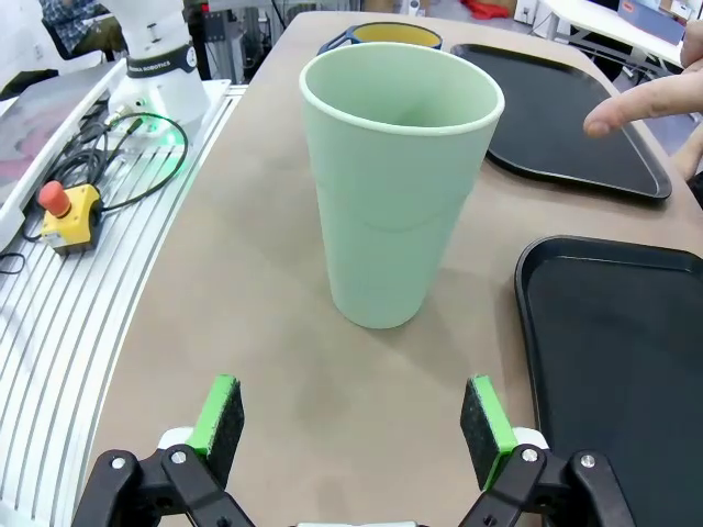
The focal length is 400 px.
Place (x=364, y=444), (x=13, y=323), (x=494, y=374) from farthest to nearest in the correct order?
(x=13, y=323) > (x=494, y=374) > (x=364, y=444)

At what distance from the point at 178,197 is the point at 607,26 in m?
1.34

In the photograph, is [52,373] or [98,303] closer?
[52,373]

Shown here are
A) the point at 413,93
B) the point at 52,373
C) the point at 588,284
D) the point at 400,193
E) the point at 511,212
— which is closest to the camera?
the point at 400,193

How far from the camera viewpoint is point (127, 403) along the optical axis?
0.22 metres

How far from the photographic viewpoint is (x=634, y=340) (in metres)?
0.25

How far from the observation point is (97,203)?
489 mm

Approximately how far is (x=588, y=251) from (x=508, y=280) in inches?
3.38

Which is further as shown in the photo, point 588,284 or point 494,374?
point 588,284

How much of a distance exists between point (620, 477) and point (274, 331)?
254 mm

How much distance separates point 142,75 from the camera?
547mm

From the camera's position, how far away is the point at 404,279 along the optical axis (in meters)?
0.21

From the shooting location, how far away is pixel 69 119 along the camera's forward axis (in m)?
0.61

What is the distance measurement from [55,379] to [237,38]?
1.77 m

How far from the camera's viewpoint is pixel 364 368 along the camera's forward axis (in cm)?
24.4

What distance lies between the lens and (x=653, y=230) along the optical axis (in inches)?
13.05

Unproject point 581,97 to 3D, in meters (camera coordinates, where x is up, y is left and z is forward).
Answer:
(0.266, -0.345, 0.493)

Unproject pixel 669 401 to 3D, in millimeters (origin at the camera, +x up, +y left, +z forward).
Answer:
(-98, -238, 219)

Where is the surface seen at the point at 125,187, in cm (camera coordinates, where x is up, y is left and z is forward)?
(13.8, 37.4, 56.2)

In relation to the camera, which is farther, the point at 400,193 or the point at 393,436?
the point at 393,436

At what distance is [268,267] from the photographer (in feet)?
0.95

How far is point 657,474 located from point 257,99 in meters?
0.54

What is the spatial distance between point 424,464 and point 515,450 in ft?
0.44
